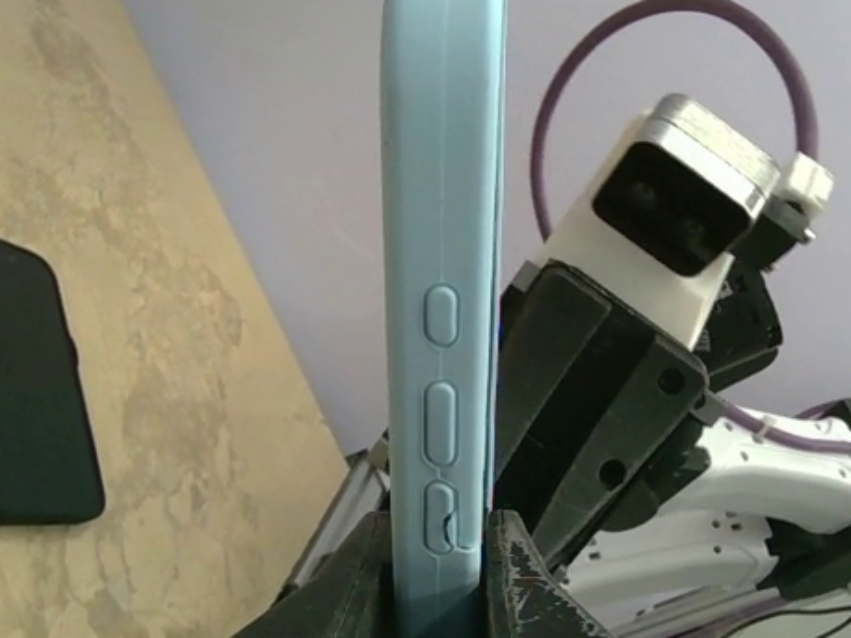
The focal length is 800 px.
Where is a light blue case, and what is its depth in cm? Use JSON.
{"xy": [445, 8], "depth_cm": 7.9}
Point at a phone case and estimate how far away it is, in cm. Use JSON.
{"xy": [8, 348], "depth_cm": 38.2}
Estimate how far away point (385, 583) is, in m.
0.107
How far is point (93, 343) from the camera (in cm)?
46.9
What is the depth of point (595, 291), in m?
0.243
